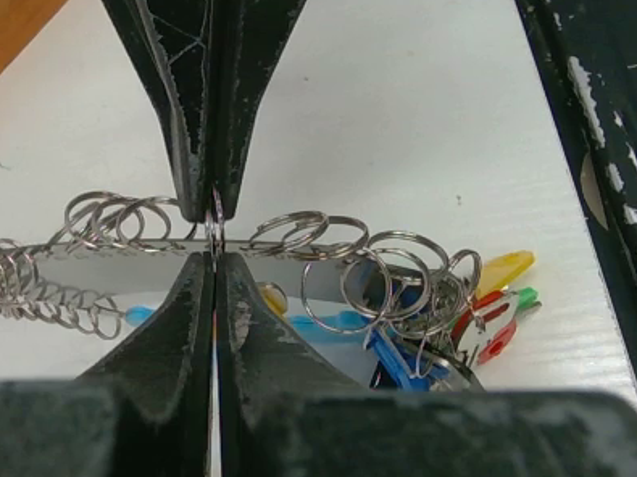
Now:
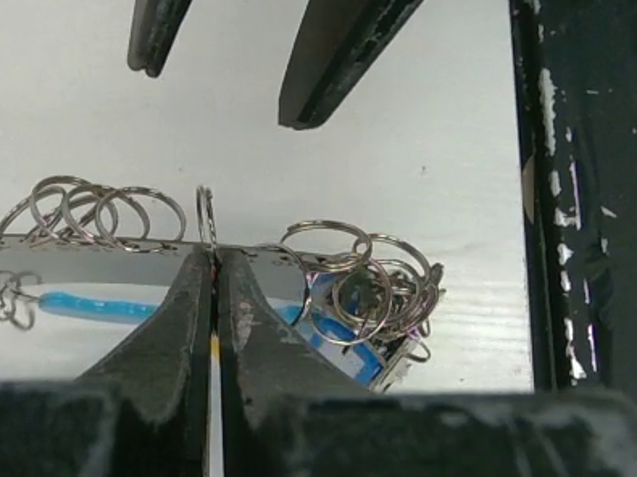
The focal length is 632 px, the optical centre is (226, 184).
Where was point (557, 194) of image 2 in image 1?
[620, 188]
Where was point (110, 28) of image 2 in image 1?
[127, 139]
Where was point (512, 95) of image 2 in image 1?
[541, 95]
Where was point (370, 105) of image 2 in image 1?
[388, 146]
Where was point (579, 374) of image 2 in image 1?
out of view
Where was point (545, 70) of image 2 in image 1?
[573, 57]
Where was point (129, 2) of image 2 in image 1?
[141, 111]
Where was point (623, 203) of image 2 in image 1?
out of view
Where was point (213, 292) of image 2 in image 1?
on the gripper
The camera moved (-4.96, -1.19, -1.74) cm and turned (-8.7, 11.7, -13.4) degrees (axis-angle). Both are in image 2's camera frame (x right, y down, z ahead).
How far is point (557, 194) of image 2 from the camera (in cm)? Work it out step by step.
Same point in image 1: (620, 188)
Lens distortion: small
Without the rotation = (620, 188) rotated by (8.7, -11.7, 13.4) degrees = (460, 165)
Shift in x = 460 - 557 = -97 px
Pixels from centre = 460 - 226 = 234 px
Depth = (focal length × move right - pixels from centre × move ahead) / shift = (632 × (-4.96) - 234 × (-1.74)) / (-97) = (-3134.72 - (-407.16)) / (-97) = -2727.56 / (-97) = 28.1 cm
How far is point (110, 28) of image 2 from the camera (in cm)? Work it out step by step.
Same point in image 1: (127, 139)
Lens distortion: small
Without the rotation = (127, 139) rotated by (8.7, -11.7, 13.4) degrees = (11, -4)
Shift in x = 11 - 110 = -99 px
Pixels from centre = 11 - 226 = -215 px
Depth = (focal length × move right - pixels from centre × move ahead) / shift = (632 × (-4.96) - (-215) × (-1.74)) / (-99) = (-3134.72 - 374.1) / (-99) = -3508.82 / (-99) = 35.4 cm
